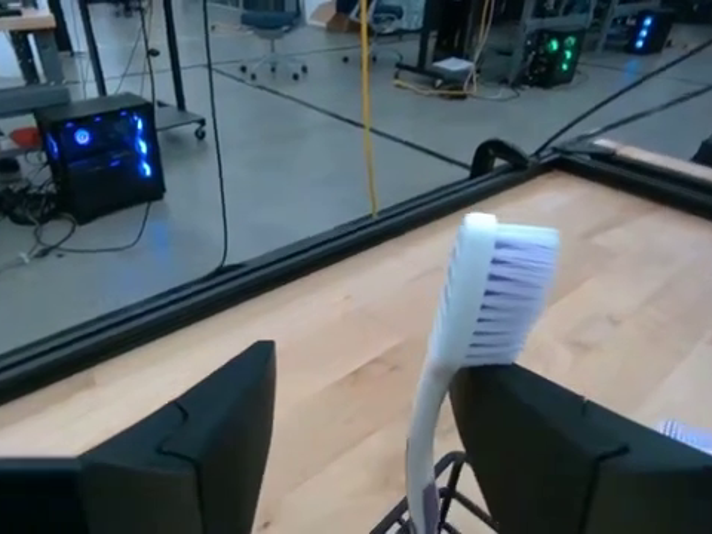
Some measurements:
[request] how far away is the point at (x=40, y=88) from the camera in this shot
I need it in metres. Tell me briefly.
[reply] The camera is separated from the point at (x=40, y=88) by 2.092 metres.
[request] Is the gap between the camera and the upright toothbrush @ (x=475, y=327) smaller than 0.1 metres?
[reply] yes
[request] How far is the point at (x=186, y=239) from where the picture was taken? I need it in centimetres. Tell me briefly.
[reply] Looking through the camera, the point at (x=186, y=239) is about 208.7 centimetres away.
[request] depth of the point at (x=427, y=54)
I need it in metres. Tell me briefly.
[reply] The point at (x=427, y=54) is at a depth of 4.509 metres.
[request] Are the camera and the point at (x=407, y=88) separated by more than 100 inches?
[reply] yes
